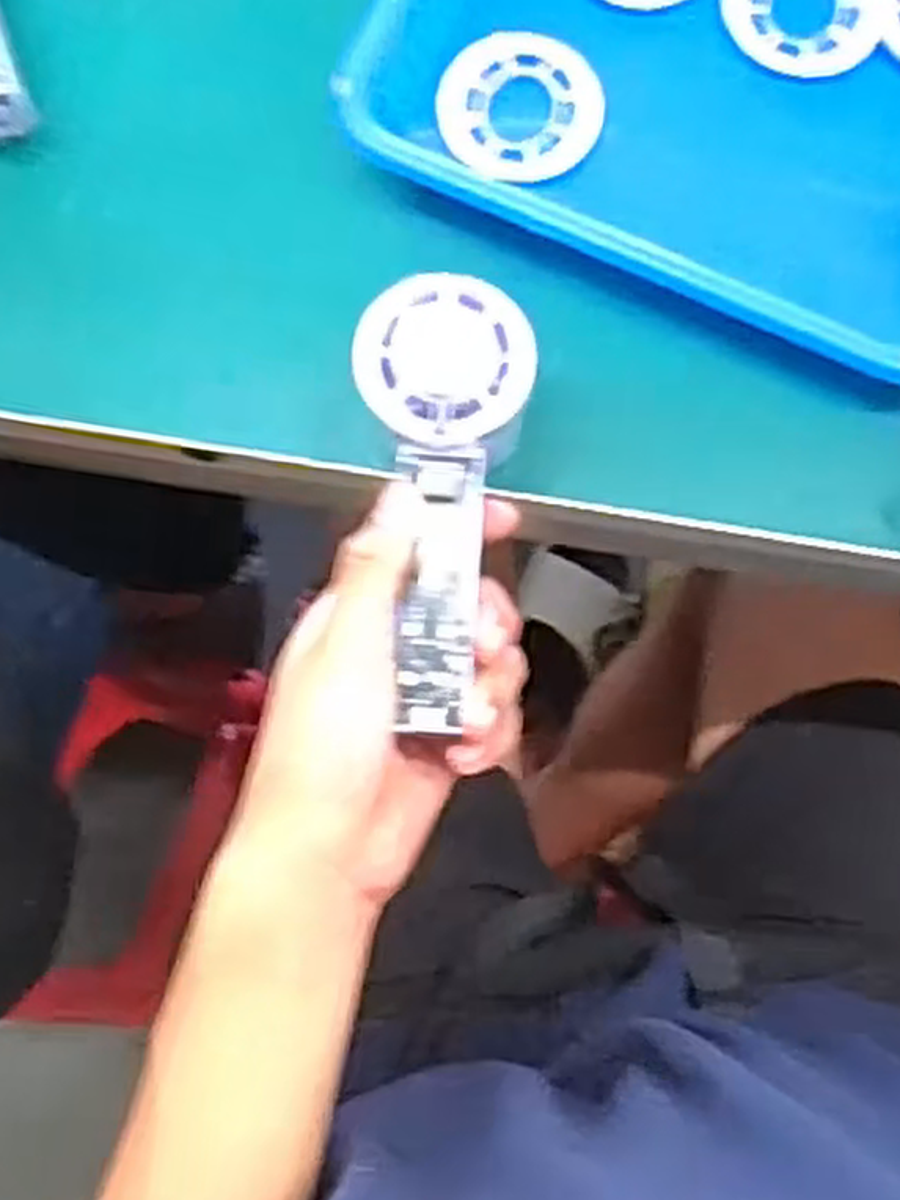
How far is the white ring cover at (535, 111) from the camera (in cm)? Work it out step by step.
Opposite edges: (433, 108), (606, 108)
Actual size ≈ 6.6 cm
Apparent size = 606 - 433 = 173 px
Focal length ≈ 1210 px
Depth = focal length * actual size / apparent size = 1210 * 6.6 / 173 = 46.2 cm
